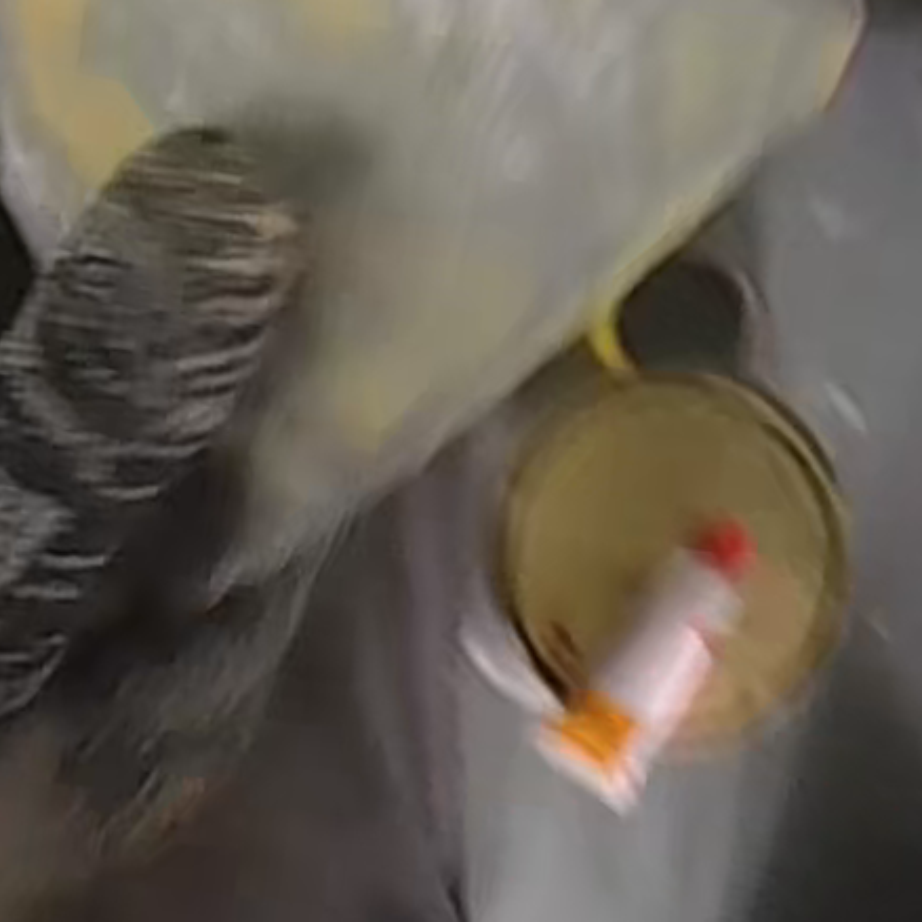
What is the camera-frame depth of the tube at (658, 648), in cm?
69.0
